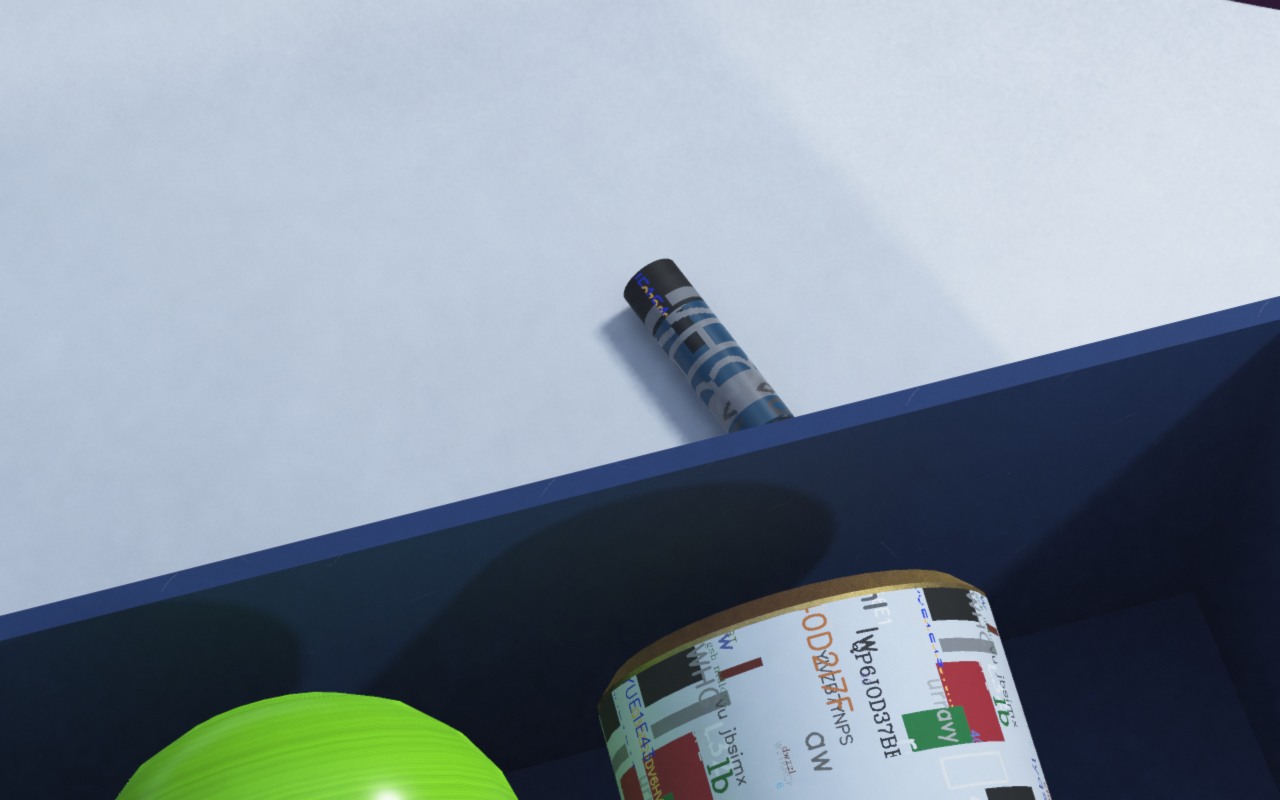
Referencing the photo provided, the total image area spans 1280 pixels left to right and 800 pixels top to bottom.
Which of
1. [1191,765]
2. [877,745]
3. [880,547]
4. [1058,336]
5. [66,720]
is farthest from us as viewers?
[1058,336]

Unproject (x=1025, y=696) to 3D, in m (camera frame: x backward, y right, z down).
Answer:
(-0.675, 0.084, 0.064)

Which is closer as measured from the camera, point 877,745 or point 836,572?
point 877,745

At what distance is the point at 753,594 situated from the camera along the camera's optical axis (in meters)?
0.623

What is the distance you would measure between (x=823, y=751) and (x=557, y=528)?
0.076 meters

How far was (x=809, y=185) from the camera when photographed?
0.745 metres

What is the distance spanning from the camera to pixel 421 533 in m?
0.561

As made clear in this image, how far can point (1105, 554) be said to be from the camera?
657mm

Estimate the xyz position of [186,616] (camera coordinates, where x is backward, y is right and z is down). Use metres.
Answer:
(-0.561, -0.082, 0.039)

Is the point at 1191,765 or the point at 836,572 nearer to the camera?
the point at 836,572

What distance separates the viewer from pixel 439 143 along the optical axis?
749 mm

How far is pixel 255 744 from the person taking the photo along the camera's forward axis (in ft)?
1.667

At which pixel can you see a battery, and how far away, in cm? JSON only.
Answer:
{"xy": [702, 348], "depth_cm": 70.5}

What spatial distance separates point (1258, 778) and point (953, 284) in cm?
13.9

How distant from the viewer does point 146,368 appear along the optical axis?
0.716 metres

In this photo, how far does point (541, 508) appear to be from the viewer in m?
0.565

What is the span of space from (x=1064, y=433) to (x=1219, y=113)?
0.183m

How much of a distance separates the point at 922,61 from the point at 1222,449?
0.170 metres
